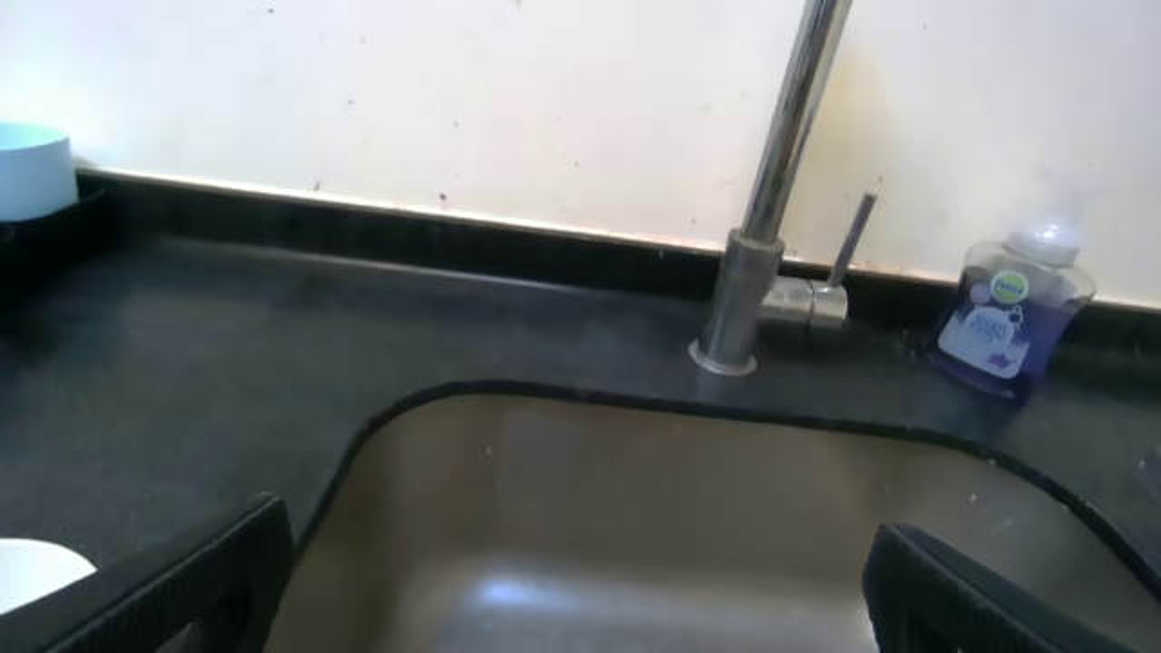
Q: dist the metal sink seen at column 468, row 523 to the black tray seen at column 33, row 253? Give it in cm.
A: approximately 33.9cm
